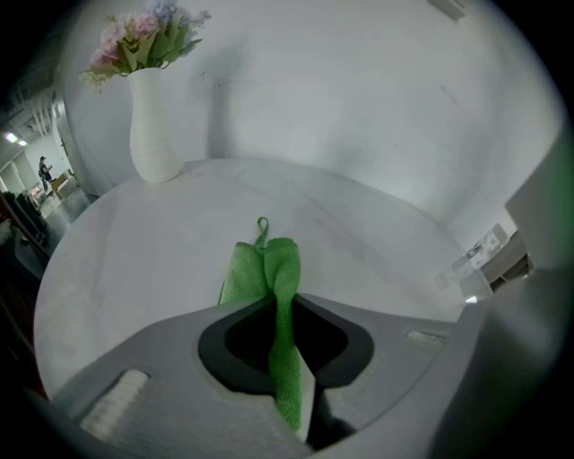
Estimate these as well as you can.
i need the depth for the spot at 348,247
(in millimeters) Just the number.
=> 166
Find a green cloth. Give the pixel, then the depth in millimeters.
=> 268,268, 105 mm
